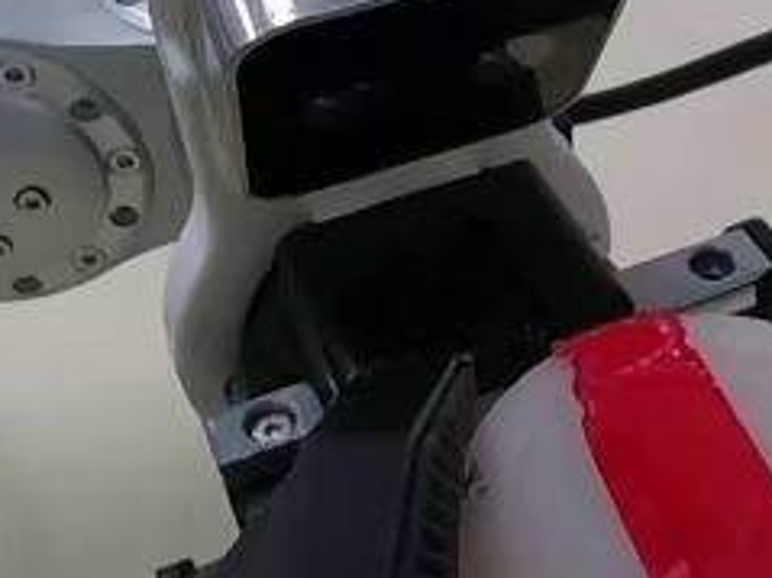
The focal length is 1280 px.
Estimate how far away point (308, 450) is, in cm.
8.2
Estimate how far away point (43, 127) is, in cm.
21.4
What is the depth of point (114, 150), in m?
0.221
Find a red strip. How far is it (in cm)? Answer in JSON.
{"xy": [734, 563], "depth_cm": 9.0}
